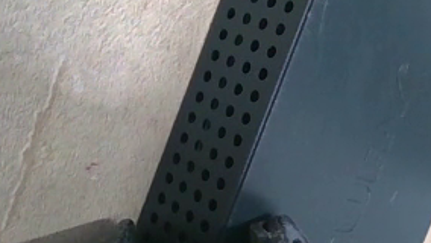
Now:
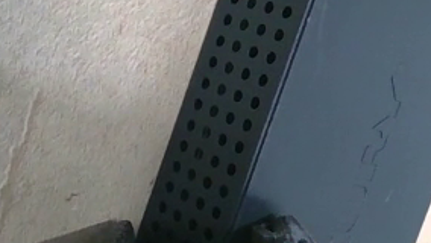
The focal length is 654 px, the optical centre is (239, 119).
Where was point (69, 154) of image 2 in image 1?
[90, 123]
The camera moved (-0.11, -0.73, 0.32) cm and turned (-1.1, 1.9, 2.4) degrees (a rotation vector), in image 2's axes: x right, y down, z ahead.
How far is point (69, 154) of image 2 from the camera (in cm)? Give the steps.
In image 1: (90, 123)
Lens distortion: small
Without the rotation = (90, 123) rotated by (1.1, -1.9, -2.4) degrees = (67, 117)
Disparity in y = 117 - 154 = -37 px
Pixels from centre = 117 - 119 = -2 px
Depth = (focal length * move down - pixels from centre * move ahead) / disparity = (654 * (-0.73) - (-2) * 0.32) / (-37) = (-477.42 - (-0.64)) / (-37) = -476.78 / (-37) = 12.9 cm
